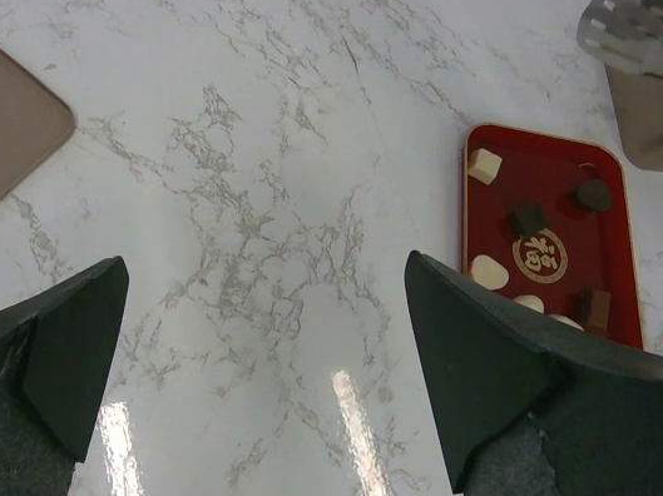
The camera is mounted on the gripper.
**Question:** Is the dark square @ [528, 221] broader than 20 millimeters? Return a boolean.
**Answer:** true

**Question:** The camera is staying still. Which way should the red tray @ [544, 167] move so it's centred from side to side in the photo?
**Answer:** left

